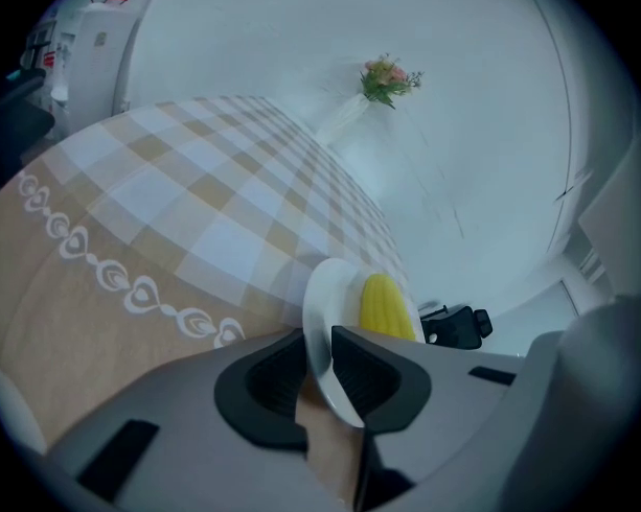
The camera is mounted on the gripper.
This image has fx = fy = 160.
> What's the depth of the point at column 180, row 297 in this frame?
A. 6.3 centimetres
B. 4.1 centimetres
A
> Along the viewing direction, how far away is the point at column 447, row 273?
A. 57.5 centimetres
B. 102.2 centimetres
B
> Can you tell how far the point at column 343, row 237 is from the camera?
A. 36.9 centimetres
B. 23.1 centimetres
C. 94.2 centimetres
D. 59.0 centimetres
B
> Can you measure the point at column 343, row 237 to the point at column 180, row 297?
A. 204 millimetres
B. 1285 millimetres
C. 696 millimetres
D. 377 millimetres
A
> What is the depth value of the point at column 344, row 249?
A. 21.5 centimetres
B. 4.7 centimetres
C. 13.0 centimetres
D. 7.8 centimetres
A
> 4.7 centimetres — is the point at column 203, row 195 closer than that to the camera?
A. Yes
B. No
B
